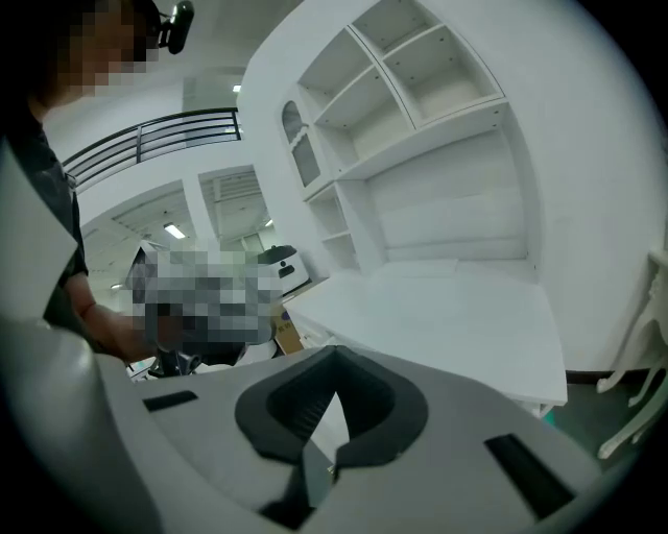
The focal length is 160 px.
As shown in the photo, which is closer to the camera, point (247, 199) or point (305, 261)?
point (305, 261)

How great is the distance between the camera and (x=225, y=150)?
5.282ft

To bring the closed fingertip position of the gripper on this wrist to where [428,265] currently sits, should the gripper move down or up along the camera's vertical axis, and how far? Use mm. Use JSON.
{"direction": "up", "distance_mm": 67}

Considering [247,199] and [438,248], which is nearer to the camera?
[438,248]

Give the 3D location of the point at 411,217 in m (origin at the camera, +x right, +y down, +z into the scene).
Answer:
(0.380, -0.257, 0.725)

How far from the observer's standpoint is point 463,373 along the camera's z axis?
0.200 metres

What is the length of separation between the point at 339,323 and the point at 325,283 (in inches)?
17.87

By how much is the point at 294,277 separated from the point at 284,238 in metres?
0.742

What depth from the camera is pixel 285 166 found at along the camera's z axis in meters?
1.320

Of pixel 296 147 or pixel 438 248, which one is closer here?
pixel 438 248

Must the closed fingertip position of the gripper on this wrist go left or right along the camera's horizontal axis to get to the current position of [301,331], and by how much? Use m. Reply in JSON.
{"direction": "left", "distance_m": 0.172}

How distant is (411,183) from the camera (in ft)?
2.141

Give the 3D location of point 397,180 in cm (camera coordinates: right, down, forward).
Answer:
(30.6, -44.0, 70.0)

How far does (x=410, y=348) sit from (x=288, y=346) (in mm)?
1034

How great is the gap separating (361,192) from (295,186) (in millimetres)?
824

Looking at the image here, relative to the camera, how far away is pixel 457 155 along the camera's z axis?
1.494 feet

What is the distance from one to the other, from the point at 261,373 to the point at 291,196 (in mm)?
1637

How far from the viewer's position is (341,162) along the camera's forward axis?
2.311 feet

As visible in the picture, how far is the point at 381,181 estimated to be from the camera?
760mm

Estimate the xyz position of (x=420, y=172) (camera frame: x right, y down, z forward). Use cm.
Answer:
(38.3, -43.8, 60.1)

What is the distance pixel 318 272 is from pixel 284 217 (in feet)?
2.542

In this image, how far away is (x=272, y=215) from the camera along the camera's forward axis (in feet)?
6.399

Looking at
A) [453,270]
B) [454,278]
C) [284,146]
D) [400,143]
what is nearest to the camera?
[400,143]

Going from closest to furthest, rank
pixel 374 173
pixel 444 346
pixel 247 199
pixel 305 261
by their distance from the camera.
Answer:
pixel 444 346 → pixel 374 173 → pixel 305 261 → pixel 247 199

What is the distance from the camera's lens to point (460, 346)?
0.832 feet

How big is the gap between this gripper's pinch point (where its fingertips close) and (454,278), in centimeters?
58.2

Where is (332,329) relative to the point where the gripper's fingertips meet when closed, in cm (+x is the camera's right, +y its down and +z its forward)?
(-0.4, 13.8, 37.0)
